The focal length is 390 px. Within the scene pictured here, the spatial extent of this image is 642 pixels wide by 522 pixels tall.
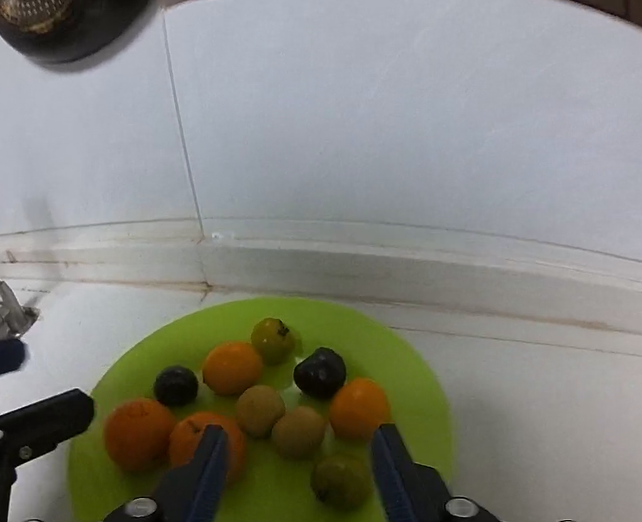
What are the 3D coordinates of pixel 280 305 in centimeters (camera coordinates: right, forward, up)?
(-2.9, 27.7, -3.2)

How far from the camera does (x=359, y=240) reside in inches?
11.81

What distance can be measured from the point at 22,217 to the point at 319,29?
39.8cm

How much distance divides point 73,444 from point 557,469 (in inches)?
11.12

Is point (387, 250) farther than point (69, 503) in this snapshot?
Yes

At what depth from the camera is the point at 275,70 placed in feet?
0.813

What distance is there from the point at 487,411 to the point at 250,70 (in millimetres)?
274

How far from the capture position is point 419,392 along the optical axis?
0.203 m

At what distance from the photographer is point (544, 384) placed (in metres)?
0.223

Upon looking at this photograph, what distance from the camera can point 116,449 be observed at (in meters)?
0.160

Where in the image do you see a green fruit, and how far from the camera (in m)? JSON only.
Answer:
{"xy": [340, 480], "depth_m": 0.150}

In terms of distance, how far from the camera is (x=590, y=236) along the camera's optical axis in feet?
0.819

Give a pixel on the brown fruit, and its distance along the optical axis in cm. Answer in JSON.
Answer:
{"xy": [299, 432], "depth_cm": 17.8}

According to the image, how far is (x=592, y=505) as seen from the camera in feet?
0.465

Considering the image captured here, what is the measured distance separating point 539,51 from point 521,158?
0.260 feet

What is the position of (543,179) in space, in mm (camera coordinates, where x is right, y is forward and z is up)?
(158, 242, 64)

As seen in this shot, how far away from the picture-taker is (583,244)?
255 millimetres

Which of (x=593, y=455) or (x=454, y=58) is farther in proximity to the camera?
(x=454, y=58)

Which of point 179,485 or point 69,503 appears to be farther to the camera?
point 69,503
